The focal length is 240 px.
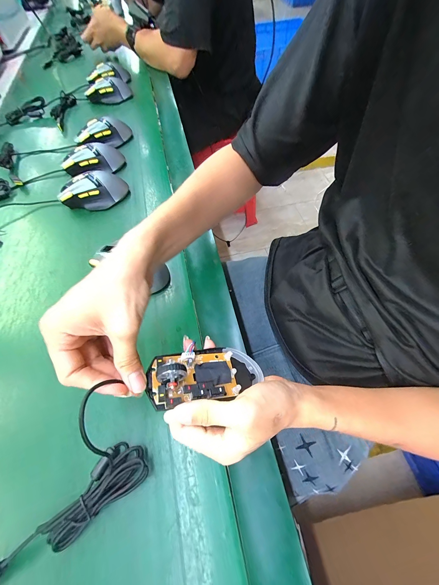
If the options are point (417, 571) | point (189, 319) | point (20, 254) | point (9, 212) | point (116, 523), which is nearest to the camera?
point (116, 523)

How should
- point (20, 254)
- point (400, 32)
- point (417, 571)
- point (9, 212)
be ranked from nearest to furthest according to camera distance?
point (400, 32), point (20, 254), point (9, 212), point (417, 571)

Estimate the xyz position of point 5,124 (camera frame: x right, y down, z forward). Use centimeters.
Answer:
(-50.6, -39.8, 55.7)

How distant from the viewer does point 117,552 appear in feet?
0.696

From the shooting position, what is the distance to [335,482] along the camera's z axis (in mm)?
318

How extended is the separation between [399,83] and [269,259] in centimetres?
26.1

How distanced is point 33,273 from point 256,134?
1.221 feet

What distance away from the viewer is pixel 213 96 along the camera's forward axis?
847 mm

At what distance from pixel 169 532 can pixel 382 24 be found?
0.444 m

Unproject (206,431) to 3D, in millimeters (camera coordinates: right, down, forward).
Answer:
(-11, 115, 196)

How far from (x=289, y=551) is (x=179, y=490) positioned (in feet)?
0.352

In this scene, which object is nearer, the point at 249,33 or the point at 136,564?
the point at 136,564

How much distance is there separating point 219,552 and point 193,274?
0.293m

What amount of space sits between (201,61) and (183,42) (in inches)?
3.17

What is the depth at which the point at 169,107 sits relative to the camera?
1.997 feet

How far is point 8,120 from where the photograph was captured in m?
0.561

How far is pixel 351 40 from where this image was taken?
185 millimetres

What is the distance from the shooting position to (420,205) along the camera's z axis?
0.206 m

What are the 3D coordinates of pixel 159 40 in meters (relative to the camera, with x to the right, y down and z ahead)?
(-0.165, -0.696, 0.651)

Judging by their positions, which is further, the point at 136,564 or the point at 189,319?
the point at 189,319

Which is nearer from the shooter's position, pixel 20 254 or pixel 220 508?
pixel 220 508

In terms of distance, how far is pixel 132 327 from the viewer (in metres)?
0.189

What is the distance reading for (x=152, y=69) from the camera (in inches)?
27.18
